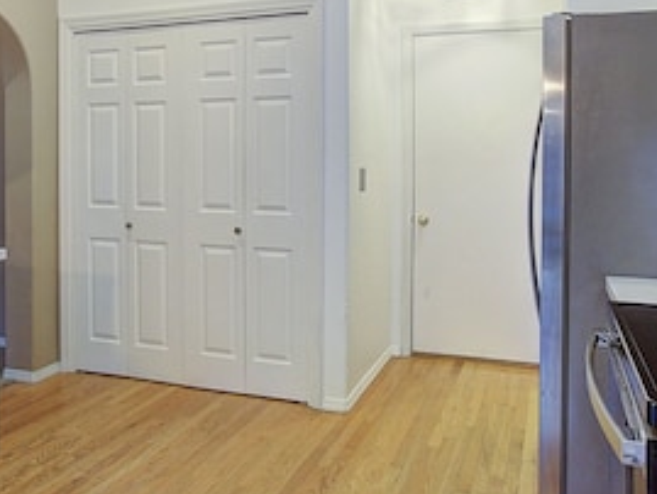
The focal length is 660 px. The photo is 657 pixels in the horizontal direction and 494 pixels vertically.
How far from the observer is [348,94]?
324cm

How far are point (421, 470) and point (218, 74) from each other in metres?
2.15

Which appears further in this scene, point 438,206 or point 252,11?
point 438,206

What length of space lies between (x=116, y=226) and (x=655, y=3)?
2.94m

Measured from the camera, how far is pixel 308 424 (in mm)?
3294

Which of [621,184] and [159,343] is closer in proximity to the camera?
[621,184]

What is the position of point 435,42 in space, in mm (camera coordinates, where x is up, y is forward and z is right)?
(1293, 4063, 668)

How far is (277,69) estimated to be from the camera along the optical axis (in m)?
3.35

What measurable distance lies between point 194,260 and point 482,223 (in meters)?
1.77

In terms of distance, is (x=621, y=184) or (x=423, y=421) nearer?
(x=621, y=184)

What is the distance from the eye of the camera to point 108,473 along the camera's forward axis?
276 cm

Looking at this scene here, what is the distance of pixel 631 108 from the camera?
6.69 ft

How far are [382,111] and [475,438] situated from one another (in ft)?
6.00

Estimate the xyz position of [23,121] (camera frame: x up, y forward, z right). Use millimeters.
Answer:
(723, 3639, -1737)

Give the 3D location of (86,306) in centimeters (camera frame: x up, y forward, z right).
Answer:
(-33, 389, -142)

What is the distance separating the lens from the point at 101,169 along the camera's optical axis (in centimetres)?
376

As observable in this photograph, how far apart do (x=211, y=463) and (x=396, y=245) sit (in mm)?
1889

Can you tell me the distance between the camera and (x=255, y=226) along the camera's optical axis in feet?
11.5

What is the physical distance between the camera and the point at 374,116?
12.2 feet

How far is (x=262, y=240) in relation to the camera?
11.4 feet

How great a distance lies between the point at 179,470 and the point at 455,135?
249 cm

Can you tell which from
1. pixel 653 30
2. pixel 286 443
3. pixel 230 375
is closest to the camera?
pixel 653 30

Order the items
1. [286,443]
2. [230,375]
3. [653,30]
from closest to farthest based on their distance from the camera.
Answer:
[653,30], [286,443], [230,375]
